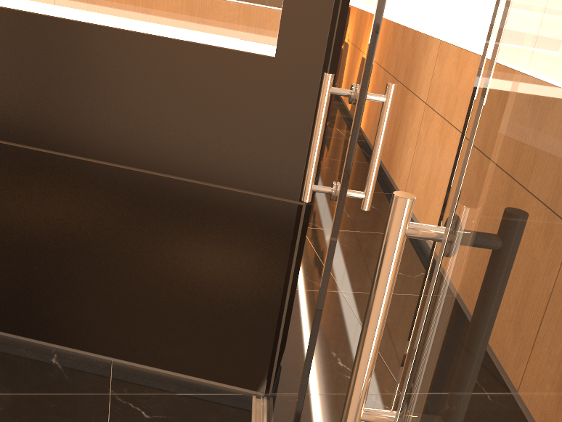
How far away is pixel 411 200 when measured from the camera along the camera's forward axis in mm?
670

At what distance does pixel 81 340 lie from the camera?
2.82m

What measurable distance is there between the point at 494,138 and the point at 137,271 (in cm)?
228

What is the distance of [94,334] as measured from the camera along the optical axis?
2803 mm

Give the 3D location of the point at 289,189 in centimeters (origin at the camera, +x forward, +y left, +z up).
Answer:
(245, -3, 8)

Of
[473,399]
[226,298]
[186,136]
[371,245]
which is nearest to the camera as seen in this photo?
[473,399]

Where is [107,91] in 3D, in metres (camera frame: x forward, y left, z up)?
(2.44, 0.66, 0.45)

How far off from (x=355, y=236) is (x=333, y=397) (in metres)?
2.06

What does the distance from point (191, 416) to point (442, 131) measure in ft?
9.88

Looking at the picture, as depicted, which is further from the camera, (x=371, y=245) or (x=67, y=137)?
(x=371, y=245)

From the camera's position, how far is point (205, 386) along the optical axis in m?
2.83

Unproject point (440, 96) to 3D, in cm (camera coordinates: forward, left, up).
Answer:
(495, -123, 88)

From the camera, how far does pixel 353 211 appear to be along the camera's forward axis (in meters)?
5.37

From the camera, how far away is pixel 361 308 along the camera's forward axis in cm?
376

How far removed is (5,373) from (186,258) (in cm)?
92

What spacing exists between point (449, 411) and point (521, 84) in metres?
0.28

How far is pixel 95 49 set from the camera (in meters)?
2.40

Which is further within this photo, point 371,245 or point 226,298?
point 371,245

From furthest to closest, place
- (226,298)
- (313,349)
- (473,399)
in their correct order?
1. (226,298)
2. (313,349)
3. (473,399)

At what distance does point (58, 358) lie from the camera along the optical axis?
2.85m

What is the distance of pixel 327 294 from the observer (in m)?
3.85

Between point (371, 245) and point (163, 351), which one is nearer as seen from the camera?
point (163, 351)

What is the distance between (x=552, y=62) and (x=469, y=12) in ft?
14.6
